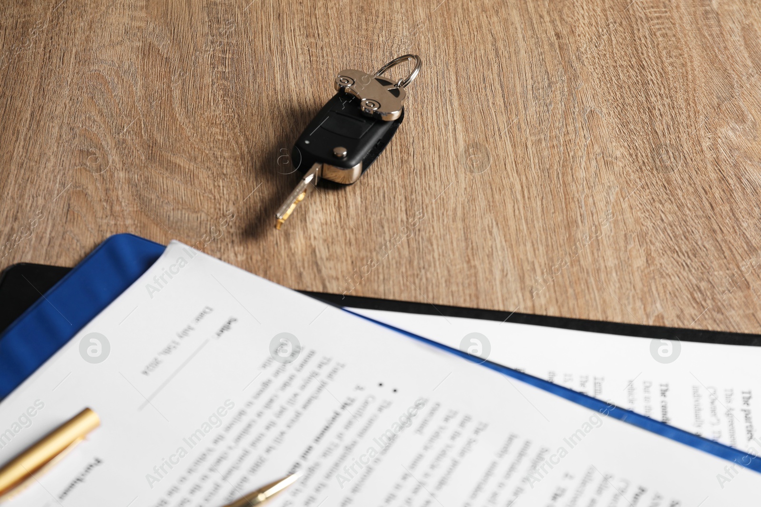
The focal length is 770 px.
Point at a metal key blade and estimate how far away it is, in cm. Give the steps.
Location: (298, 194)
Endpoints: (275, 227), (321, 164)
Span in pixels = sqrt((321 - 275)^2 + (227 - 164)^2) = 78 px
Real span ≈ 3.8 cm
Depth = focal length * real span / span in pixels = 770 * 3.8 / 78 = 37.5 cm
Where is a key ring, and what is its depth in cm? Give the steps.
Location: (399, 61)
Endpoints: (375, 73), (422, 64)
Span in pixels = sqrt((422 - 375)^2 + (73 - 64)^2) = 48 px
Real span ≈ 2.6 cm
Depth = focal length * real span / span in pixels = 770 * 2.6 / 48 = 41.7 cm
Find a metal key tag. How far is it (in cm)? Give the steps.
Location: (378, 89)
Endpoints: (337, 90), (414, 78)
Span in pixels = sqrt((414 - 337)^2 + (90 - 78)^2) = 78 px
Real span ≈ 4.0 cm
Depth = focal length * real span / span in pixels = 770 * 4.0 / 78 = 39.5 cm
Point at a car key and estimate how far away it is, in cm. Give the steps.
Location: (348, 130)
Endpoints: (275, 226), (412, 54)
Span in pixels = sqrt((412 - 275)^2 + (226 - 54)^2) = 220 px
Real span ≈ 11.1 cm
Depth = focal length * real span / span in pixels = 770 * 11.1 / 220 = 38.9 cm
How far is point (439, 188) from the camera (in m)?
0.397
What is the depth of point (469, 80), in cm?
44.7
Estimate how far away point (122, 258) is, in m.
0.361
